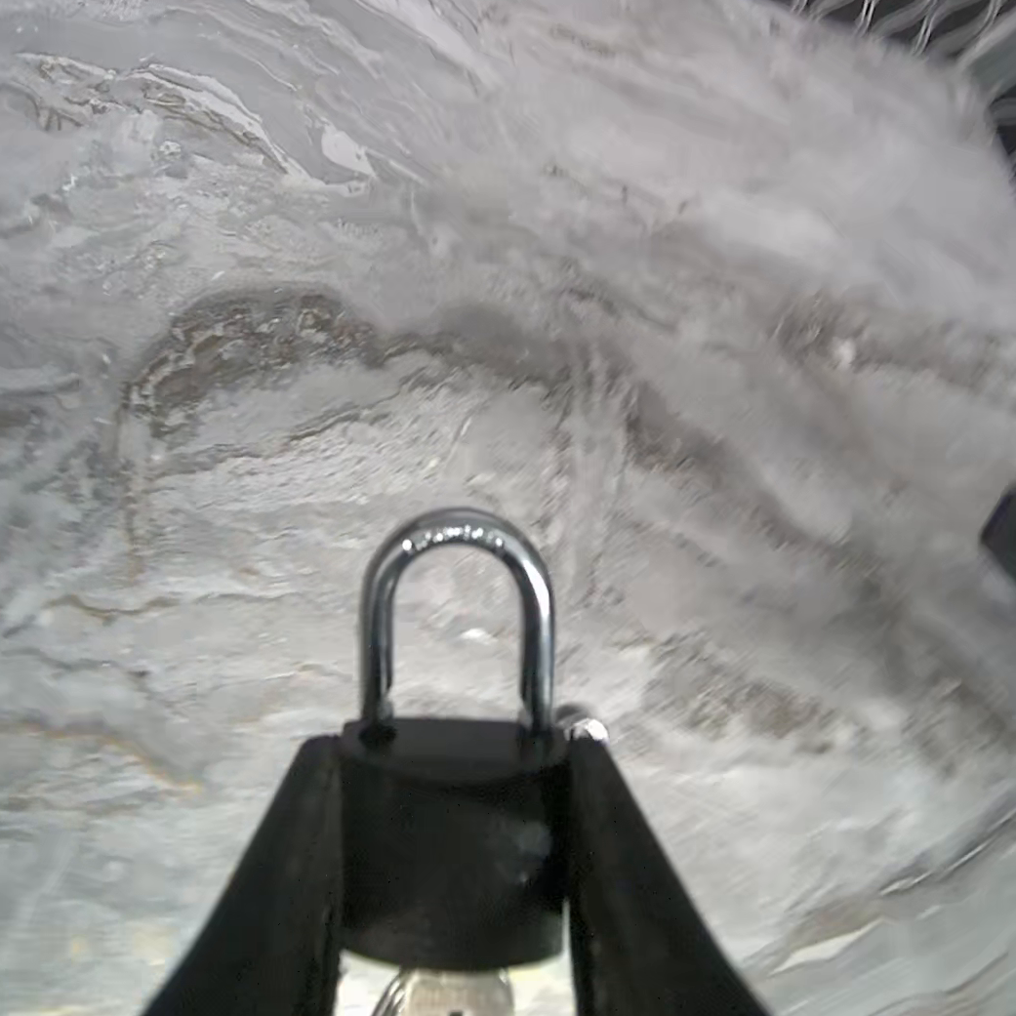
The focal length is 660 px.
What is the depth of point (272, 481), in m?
0.290
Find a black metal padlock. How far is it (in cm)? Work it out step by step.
Location: (454, 789)
Endpoints: (340, 741), (562, 738)
Span in pixels = sqrt((562 - 340)**2 + (741 - 738)**2) = 222 px
Real span ~ 3.1 cm
Distance from the camera = focal length * real span / span in pixels = 660 * 3.1 / 222 = 9.2 cm
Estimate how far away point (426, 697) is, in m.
0.284
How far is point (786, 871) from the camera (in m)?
0.318
